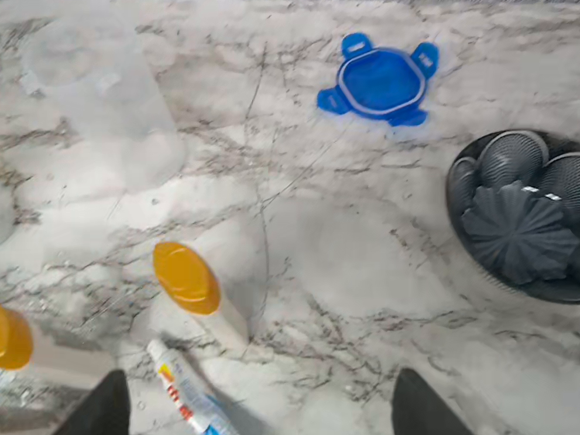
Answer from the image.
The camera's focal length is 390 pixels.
The white bottle at 6,340 lies ahead of the gripper tips, along the gripper axis, by 3.0 inches.
Measured against the claw, the white bottle at 6,340 lies left.
The off-center distance of the orange cap at 185,277 from the gripper centerline is 1.6 inches left.
To be level with the orange cap at 185,277, the gripper must still advance 3.6 inches.
